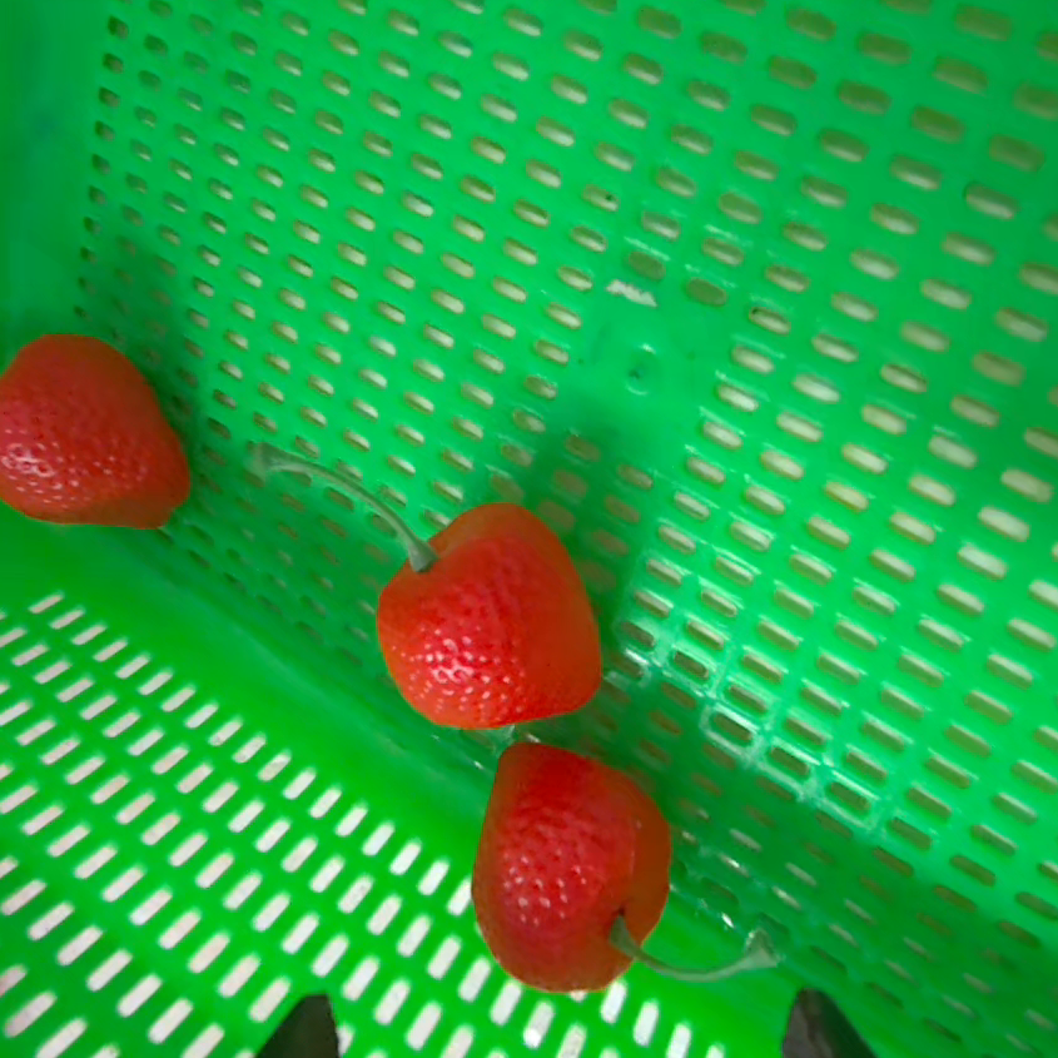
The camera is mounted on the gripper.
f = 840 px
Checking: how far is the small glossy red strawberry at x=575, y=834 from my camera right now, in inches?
6 inches
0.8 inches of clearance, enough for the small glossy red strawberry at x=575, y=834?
no
